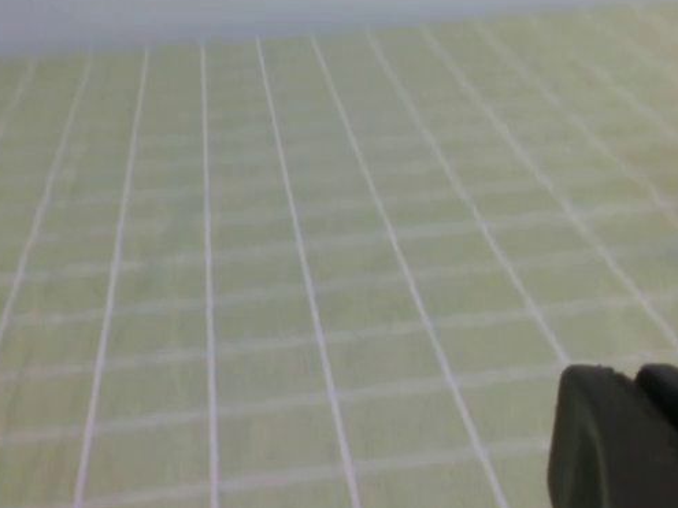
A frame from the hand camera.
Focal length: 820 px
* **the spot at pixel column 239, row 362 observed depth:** 15.0 inches
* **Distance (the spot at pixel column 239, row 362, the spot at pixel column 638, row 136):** 12.8 inches
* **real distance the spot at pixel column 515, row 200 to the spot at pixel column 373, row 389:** 7.3 inches
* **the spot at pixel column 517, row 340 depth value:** 15.0 inches
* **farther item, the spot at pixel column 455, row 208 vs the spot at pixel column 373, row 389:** the spot at pixel column 455, row 208
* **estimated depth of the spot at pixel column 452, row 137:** 22.6 inches
